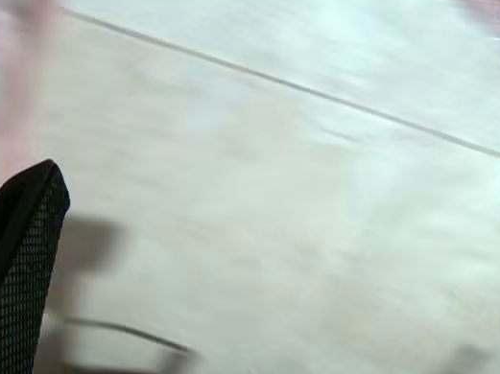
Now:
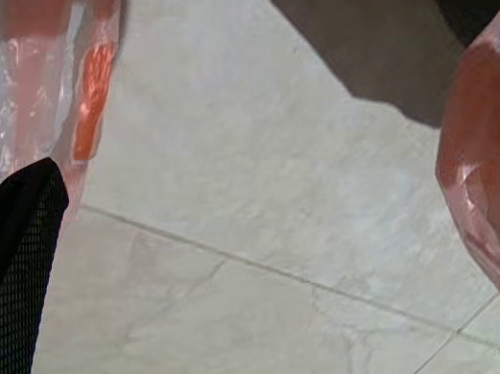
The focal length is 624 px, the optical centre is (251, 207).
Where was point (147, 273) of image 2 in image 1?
[138, 83]
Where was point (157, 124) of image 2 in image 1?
out of view
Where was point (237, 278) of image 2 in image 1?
[222, 84]
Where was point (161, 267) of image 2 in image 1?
[150, 75]
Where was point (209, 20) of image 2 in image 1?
out of view
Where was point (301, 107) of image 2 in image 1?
out of view
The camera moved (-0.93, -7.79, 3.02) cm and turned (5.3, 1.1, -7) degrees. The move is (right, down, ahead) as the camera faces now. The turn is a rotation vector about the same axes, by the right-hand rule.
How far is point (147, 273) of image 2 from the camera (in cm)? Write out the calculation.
Same point in image 1: (138, 83)
Lens distortion: small
With the camera's turn undone = (138, 83) rotated by (-5.3, -1.1, 7) degrees = (140, 128)
Disparity in y = 128 - 273 = -145 px
Pixels from centre = 128 - 207 = -79 px
Depth = (focal length * move down - pixels from centre * move ahead) / disparity = (624 * (-7.79) - (-79) * 3.02) / (-145) = (-4860.96 - (-238.58)) / (-145) = -4622.38 / (-145) = 31.9 cm
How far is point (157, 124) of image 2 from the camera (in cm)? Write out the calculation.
Same point in image 1: out of view, so can't triangulate
Depth by eye ≈ 26.0 cm
